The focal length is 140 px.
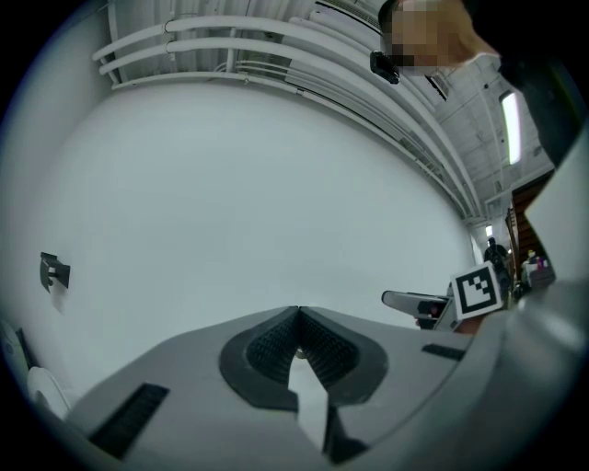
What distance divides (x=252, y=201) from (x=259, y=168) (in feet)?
0.533

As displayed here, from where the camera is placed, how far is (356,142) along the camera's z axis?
861 mm

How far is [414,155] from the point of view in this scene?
107.0 cm

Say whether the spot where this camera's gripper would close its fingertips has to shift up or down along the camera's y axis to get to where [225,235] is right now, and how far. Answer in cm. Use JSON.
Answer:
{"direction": "up", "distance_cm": 5.1}

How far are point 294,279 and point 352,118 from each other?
1249 mm

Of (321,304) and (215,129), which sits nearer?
(321,304)

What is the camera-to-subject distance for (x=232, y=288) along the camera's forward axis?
0.375m

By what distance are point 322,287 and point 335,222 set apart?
0.271 metres

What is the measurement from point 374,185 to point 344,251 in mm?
514

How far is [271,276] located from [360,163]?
844 millimetres

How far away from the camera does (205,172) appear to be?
1.484 feet

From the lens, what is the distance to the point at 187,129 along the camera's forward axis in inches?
18.81

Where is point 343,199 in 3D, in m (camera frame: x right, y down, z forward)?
(0.231, -0.172, 0.627)

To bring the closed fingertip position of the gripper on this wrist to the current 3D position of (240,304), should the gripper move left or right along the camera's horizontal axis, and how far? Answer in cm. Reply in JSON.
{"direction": "left", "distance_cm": 16.8}

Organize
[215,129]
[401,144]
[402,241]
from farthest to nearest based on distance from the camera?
[401,144]
[402,241]
[215,129]

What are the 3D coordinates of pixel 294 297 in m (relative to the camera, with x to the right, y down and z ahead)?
(-0.003, 0.201, 0.424)

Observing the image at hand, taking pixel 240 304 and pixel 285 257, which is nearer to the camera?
pixel 240 304

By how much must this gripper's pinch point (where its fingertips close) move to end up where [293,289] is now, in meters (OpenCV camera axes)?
(-0.014, 0.122, 0.322)

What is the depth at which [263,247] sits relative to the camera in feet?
1.454

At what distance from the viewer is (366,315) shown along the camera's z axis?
0.490m

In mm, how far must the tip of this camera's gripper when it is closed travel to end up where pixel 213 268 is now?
369

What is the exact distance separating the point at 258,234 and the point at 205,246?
0.563ft

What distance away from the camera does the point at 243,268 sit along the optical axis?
40.4cm

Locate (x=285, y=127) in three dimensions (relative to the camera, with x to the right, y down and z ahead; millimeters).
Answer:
(-52, -612, 667)

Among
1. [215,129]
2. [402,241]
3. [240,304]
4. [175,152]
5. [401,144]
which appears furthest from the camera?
[401,144]

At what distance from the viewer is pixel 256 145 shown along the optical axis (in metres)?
0.563
